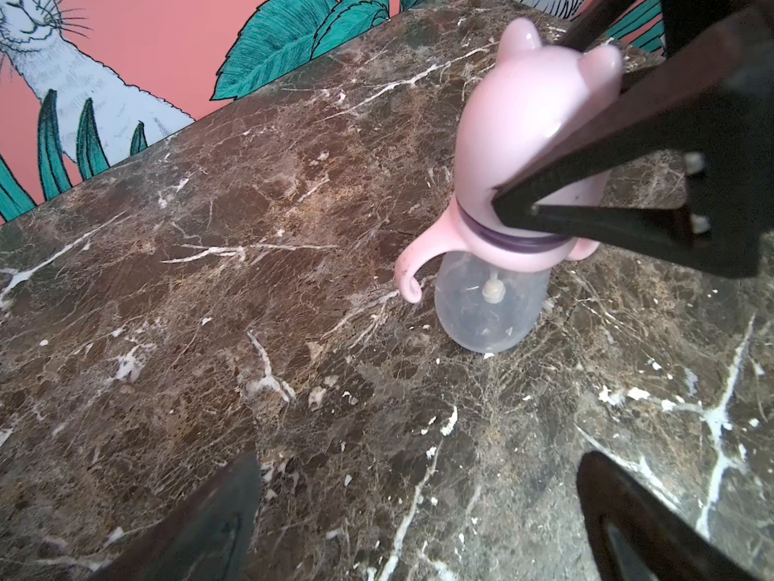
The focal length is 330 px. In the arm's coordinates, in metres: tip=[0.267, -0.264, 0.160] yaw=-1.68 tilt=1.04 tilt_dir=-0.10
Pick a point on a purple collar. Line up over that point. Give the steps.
Purple collar: at (505, 243)
Where the gripper would land: (419, 489)
Offset right in the image ≈ 0.041 m
Offset up in the image ≈ 0.080 m
Image right, in the arm's axes = (cos(yaw), sin(yaw)) = (cos(-1.68), sin(-1.68)) = (-0.109, -0.994)
Image up, in the arm's axes = (-sin(yaw), cos(yaw)) = (0.994, -0.109)
Move = offset right × image right + offset up × image up = 0.041 × (-0.109, -0.994) + 0.080 × (0.994, -0.109) = (0.075, -0.049) m
Target = tip + move = (0.267, -0.264) + (0.075, -0.049) = (0.342, -0.313) m
Length of the move = √(0.075² + (-0.049)²) = 0.090 m
Lined up already (within 0.02 m)? 0.090 ≥ 0.02, so no
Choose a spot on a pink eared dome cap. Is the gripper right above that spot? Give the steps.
Pink eared dome cap: at (520, 136)
Where the gripper would land: (419, 489)
Offset right in the image ≈ 0.038 m
Offset up in the image ≈ 0.092 m
Image right, in the arm's axes = (cos(yaw), sin(yaw)) = (cos(-1.68), sin(-1.68)) = (-0.109, -0.994)
Image up, in the arm's axes = (-sin(yaw), cos(yaw)) = (0.994, -0.109)
Move = offset right × image right + offset up × image up = 0.038 × (-0.109, -0.994) + 0.092 × (0.994, -0.109) = (0.087, -0.048) m
Target = tip + move = (0.267, -0.264) + (0.087, -0.048) = (0.354, -0.312) m
Length of the move = √(0.087² + (-0.048)²) = 0.099 m
Lined up (within 0.02 m)? 0.099 ≥ 0.02, so no
